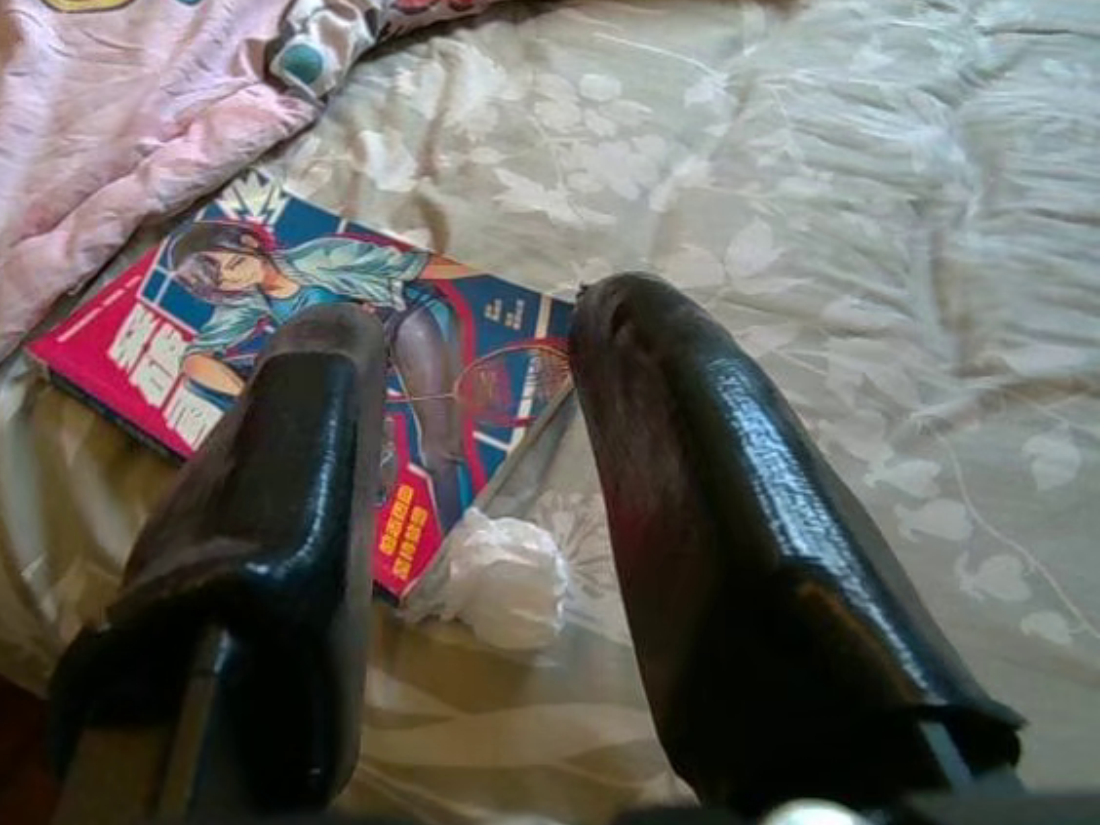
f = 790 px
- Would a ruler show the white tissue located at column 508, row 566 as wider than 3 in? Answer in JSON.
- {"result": false}
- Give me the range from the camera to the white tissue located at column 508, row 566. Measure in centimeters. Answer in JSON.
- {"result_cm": 28.9}
